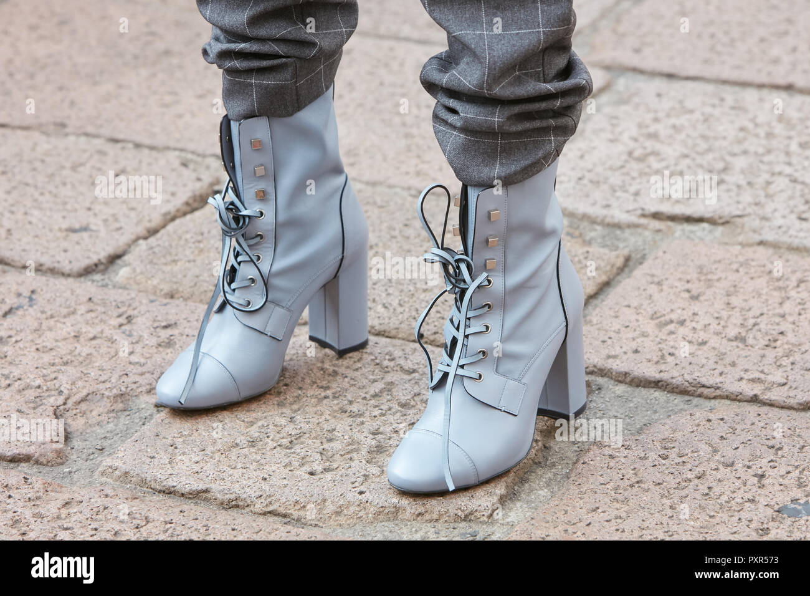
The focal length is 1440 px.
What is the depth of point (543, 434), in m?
1.27
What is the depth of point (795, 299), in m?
1.44
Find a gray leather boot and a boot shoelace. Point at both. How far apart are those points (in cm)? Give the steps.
Gray leather boot: pixel (497, 339), depth: about 119.0 cm
Boot shoelace: pixel (454, 323), depth: about 120.9 cm
Gap across the image: about 3.7 cm
Depth gap = 120.9 - 119.0 = 1.9 cm
Distance = sqrt(gap across the image^2 + depth gap^2) = sqrt(3.7^2 + 1.9^2) = 4.2 cm
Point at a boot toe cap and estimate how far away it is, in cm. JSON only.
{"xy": [428, 464], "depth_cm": 116.8}
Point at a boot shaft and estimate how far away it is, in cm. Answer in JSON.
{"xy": [291, 199], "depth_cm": 128.8}
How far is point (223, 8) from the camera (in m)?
1.22
